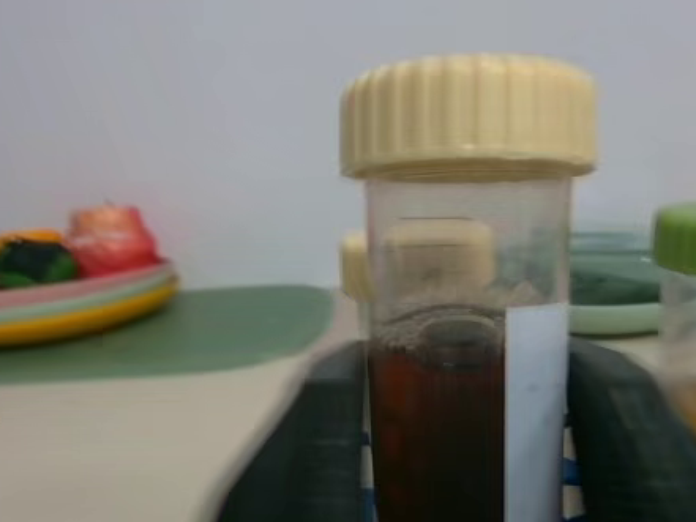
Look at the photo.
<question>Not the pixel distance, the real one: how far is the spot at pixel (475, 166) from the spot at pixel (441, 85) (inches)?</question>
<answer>0.4 inches.</answer>
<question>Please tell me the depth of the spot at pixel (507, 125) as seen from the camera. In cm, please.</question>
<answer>7.3 centimetres.</answer>
